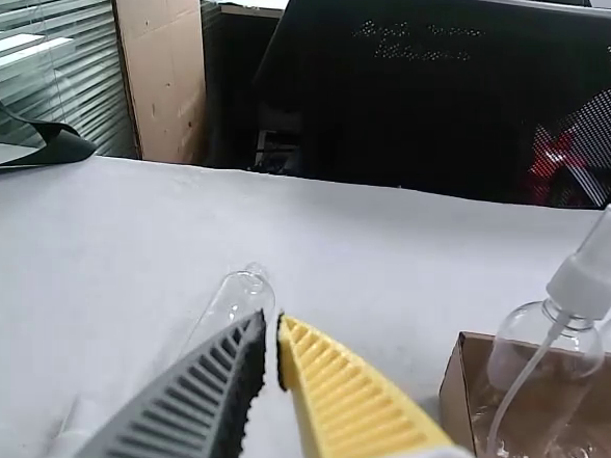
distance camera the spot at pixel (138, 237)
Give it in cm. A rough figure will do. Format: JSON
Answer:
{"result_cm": 39}
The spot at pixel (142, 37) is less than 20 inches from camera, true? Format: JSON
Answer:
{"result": false}
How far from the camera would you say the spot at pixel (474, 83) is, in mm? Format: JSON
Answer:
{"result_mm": 493}
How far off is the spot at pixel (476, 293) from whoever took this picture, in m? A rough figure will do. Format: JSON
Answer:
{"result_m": 0.35}
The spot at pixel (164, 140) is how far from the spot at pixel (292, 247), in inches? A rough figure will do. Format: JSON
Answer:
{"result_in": 36}
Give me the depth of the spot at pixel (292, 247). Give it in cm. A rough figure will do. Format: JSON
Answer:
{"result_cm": 39}
